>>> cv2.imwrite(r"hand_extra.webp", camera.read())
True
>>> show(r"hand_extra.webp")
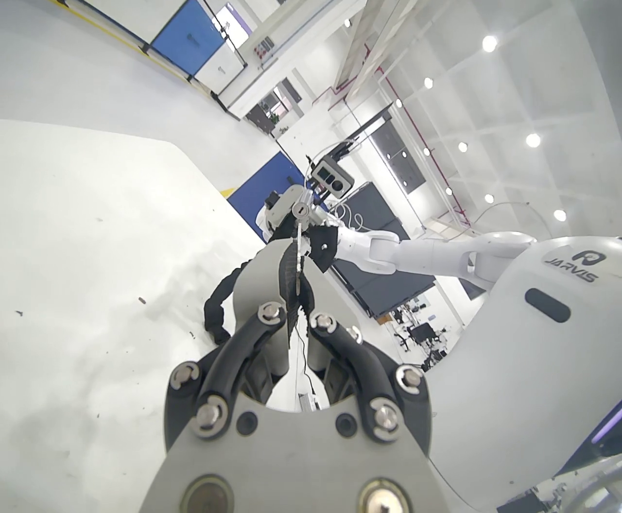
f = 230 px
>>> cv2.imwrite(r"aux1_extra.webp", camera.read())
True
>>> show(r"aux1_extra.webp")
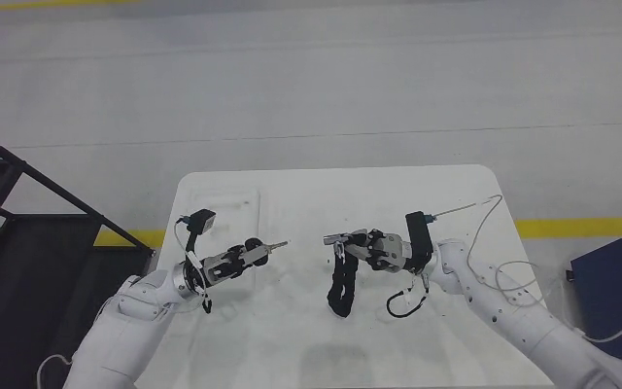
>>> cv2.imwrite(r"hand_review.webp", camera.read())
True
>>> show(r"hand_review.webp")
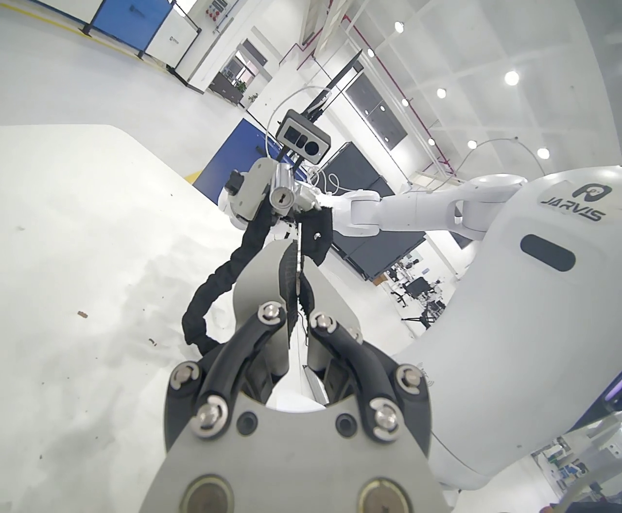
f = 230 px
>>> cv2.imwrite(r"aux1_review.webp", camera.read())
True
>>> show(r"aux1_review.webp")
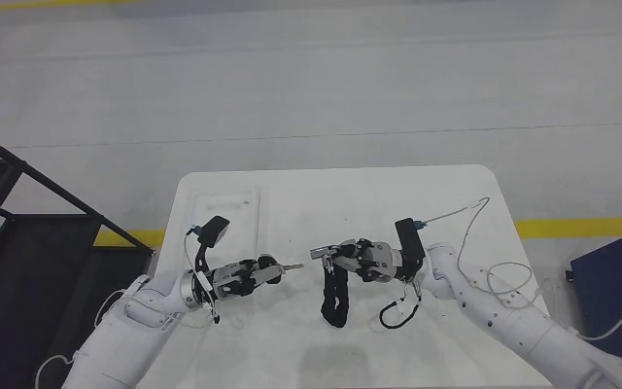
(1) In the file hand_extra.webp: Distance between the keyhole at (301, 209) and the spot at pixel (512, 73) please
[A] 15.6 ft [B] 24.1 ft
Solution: [A] 15.6 ft
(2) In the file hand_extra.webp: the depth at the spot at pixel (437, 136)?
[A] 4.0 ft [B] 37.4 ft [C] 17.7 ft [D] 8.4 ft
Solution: [C] 17.7 ft
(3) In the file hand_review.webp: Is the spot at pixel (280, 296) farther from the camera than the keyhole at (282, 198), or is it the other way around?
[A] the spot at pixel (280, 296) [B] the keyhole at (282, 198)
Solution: [B] the keyhole at (282, 198)
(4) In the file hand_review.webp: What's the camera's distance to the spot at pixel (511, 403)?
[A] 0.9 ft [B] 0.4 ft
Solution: [A] 0.9 ft
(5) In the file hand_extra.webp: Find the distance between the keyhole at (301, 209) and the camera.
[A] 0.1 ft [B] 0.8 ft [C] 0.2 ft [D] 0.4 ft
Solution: [B] 0.8 ft
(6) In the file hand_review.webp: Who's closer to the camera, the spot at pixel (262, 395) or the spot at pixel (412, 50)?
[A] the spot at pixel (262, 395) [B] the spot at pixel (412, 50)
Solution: [A] the spot at pixel (262, 395)
